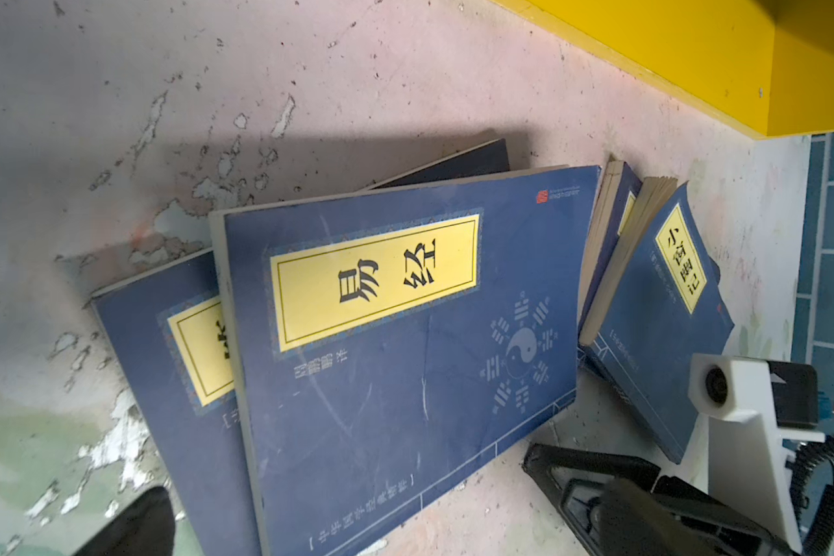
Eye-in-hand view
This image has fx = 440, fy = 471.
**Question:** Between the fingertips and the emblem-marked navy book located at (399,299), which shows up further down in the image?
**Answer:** the fingertips

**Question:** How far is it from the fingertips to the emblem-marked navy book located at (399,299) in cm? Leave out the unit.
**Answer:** 8.1

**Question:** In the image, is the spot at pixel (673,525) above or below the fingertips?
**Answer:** below

